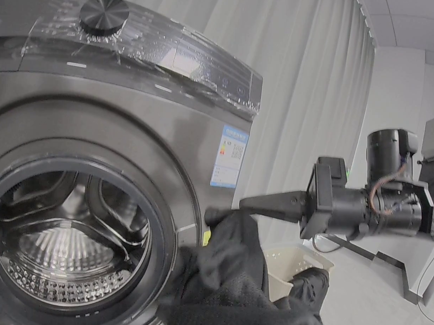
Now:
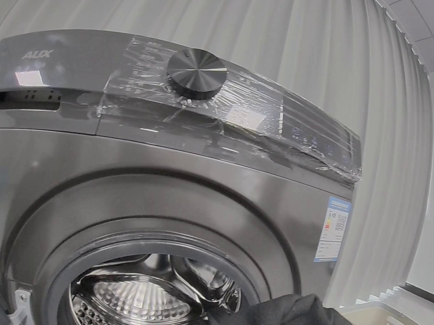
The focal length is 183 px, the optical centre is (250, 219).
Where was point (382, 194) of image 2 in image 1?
[305, 148]
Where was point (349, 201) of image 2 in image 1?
[245, 132]
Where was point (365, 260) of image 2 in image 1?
hidden
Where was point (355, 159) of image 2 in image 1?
[253, 94]
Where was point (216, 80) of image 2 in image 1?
[120, 19]
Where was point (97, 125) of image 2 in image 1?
[20, 62]
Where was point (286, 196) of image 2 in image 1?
[178, 120]
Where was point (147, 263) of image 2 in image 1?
[66, 207]
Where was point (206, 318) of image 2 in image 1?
[129, 261]
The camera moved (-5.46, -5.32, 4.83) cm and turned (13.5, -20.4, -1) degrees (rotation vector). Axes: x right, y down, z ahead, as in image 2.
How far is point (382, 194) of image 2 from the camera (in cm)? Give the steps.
Match in image 1: (305, 148)
Lens distortion: too large to triangulate
Depth ≈ 107.2 cm
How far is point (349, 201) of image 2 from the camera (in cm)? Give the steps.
Match in image 1: (245, 132)
Lens distortion: too large to triangulate
Depth ≈ 30.1 cm
